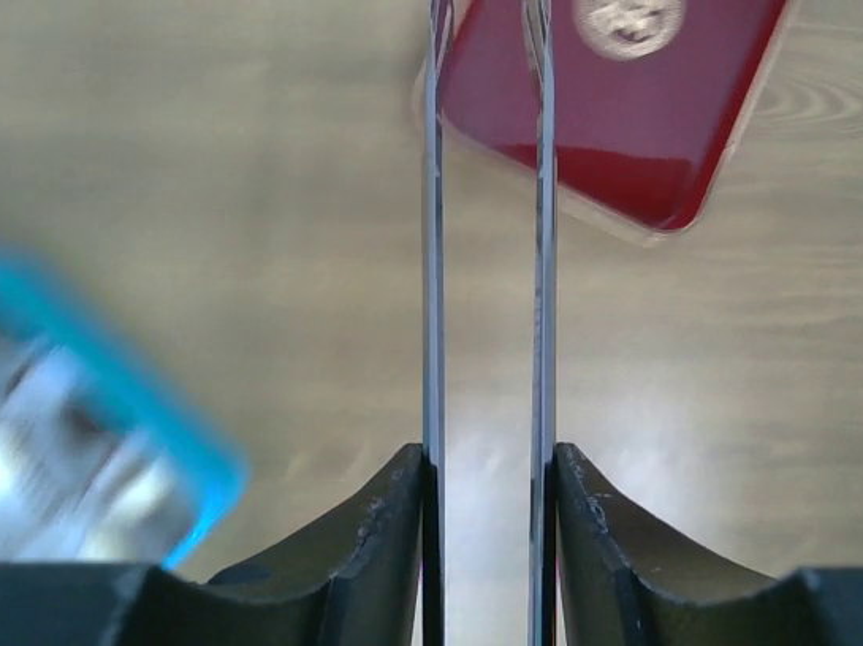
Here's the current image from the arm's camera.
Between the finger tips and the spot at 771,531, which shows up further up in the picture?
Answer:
the finger tips
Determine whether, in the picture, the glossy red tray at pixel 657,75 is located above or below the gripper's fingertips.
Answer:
above
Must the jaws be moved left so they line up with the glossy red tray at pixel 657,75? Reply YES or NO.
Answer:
NO
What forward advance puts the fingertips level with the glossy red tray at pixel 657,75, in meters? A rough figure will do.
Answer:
0.28 meters
